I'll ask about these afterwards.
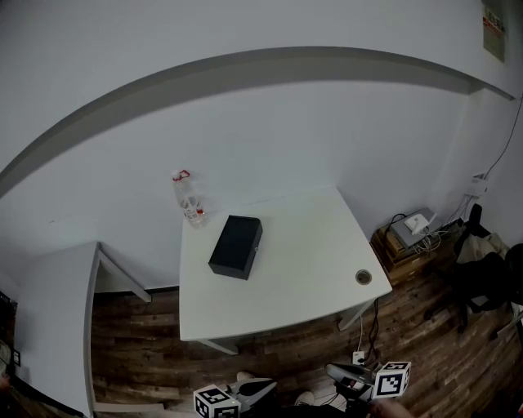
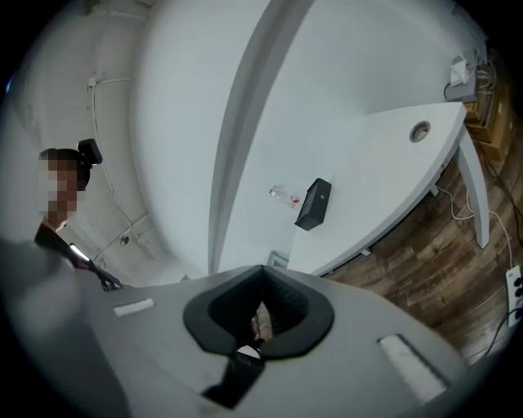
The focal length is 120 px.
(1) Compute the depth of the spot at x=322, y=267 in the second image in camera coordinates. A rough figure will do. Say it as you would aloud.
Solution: Three hundred twenty-seven millimetres.
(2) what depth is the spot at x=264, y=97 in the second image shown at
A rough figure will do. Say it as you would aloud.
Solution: Five hundred seventy-five millimetres.
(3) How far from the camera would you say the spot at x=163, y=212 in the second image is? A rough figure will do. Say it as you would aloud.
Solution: One thousand five hundred five millimetres.
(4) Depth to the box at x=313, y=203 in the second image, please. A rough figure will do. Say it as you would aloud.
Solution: Five hundred five millimetres.
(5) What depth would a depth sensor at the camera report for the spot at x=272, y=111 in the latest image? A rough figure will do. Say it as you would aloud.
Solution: Six hundred nine millimetres.
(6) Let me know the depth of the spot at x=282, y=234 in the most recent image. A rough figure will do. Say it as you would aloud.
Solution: One thousand eighty-three millimetres.
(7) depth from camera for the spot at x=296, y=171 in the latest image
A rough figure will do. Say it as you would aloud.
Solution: Seven hundred fifty-nine millimetres.
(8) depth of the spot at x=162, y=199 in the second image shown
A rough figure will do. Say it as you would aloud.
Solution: One thousand three hundred twenty-one millimetres.
